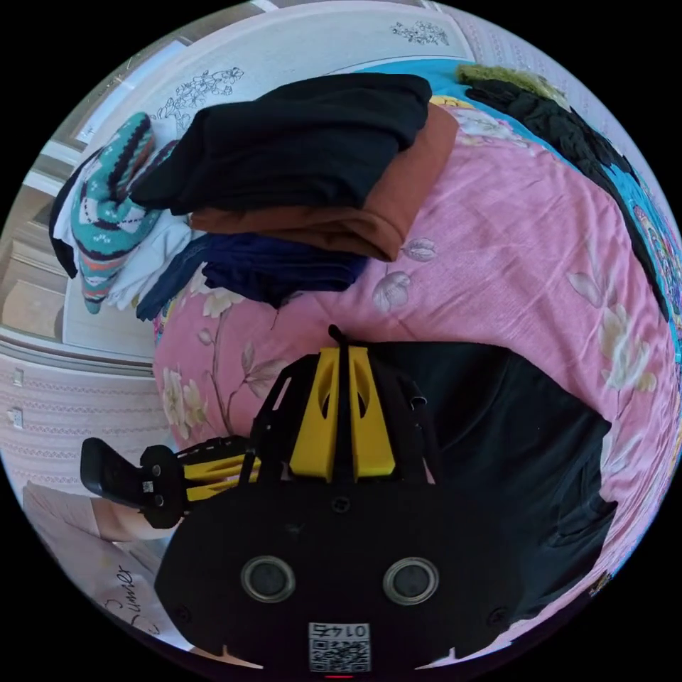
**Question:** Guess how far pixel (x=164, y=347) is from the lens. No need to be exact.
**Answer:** 33 cm

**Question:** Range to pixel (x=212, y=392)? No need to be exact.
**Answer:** 25 cm

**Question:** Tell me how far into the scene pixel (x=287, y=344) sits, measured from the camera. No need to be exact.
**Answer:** 22 cm

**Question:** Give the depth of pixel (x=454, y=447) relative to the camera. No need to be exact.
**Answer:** 15 cm

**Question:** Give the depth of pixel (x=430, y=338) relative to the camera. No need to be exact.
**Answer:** 17 cm

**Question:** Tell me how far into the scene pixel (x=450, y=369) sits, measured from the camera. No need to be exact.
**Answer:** 16 cm

